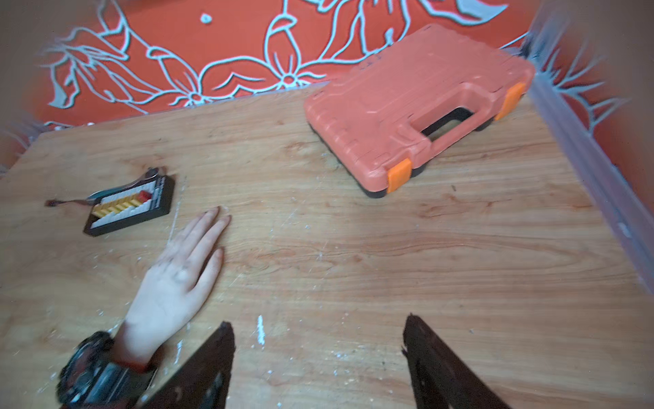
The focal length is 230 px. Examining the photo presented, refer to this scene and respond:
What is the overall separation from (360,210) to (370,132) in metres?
0.097

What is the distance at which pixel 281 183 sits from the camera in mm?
363

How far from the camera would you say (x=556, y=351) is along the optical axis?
0.662ft

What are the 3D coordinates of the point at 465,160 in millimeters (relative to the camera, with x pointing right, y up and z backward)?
(200, 51, -315)

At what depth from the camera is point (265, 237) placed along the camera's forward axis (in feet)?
1.051

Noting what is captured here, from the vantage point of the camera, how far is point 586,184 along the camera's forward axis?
0.885ft

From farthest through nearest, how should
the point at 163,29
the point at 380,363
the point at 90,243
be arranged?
1. the point at 163,29
2. the point at 90,243
3. the point at 380,363

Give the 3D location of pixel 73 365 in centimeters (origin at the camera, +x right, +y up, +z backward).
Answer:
(-23.8, -15.0, -22.1)

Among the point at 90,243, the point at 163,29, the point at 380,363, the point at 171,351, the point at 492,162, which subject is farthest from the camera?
the point at 163,29

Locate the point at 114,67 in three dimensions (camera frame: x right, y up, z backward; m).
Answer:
(-0.477, 0.284, -0.530)

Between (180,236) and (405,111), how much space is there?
351 millimetres

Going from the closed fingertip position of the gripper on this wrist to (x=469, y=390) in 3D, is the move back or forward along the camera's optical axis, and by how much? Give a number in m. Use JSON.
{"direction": "back", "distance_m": 0.036}

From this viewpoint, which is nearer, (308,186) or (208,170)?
(308,186)

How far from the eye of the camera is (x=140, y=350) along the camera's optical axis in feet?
0.821

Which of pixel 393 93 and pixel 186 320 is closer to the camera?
pixel 186 320

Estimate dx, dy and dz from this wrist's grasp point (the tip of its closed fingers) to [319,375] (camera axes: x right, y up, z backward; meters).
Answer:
(-0.001, -0.114, -0.134)

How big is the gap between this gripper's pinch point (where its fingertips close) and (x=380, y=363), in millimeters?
172

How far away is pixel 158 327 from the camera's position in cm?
26.2

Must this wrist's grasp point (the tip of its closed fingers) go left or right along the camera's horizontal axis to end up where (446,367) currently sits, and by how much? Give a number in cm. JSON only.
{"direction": "right", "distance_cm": 3.7}

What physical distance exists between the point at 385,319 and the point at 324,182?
18.7 cm

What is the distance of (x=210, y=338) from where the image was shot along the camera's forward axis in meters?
0.082

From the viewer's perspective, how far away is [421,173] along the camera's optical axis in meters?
0.319

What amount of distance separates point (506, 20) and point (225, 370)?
0.610 metres

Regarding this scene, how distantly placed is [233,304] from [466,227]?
0.295 m

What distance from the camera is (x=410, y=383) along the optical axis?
0.694ft

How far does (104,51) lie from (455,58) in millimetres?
705

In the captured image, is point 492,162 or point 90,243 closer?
point 492,162
